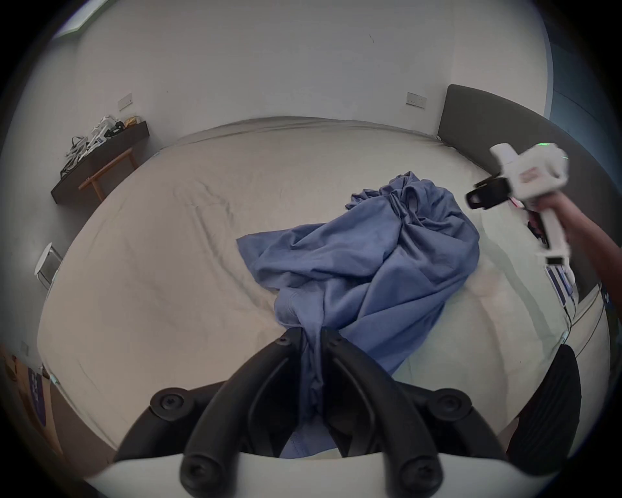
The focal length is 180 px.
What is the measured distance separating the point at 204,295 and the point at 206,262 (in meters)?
0.059

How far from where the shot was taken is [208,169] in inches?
19.18

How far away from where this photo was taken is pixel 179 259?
0.838 ft

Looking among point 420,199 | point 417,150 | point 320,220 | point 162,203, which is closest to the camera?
point 420,199

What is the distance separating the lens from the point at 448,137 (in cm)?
95.0

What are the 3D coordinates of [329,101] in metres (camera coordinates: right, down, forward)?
(0.124, -0.982, 0.959)

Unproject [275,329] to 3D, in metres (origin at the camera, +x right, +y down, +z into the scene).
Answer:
(-0.041, 0.090, 0.193)

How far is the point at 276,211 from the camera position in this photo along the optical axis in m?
0.337

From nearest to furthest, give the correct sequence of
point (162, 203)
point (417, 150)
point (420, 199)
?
point (420, 199) → point (162, 203) → point (417, 150)

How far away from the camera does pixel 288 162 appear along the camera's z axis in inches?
19.46

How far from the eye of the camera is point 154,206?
1.196ft

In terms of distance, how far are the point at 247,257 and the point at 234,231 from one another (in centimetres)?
7.0

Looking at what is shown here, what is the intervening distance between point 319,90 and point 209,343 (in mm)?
1357

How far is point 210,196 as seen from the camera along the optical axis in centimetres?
37.6

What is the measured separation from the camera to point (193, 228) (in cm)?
30.4

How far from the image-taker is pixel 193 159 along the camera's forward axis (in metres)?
0.572

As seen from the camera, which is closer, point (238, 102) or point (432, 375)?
point (432, 375)

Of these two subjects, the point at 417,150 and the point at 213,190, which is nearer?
the point at 213,190

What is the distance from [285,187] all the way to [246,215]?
0.121 metres

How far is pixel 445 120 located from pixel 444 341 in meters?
1.578

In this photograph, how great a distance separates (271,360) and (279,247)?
19.0cm

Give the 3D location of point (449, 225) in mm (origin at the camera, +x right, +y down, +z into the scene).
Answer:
(213, -38, 229)

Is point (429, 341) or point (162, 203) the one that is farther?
point (162, 203)
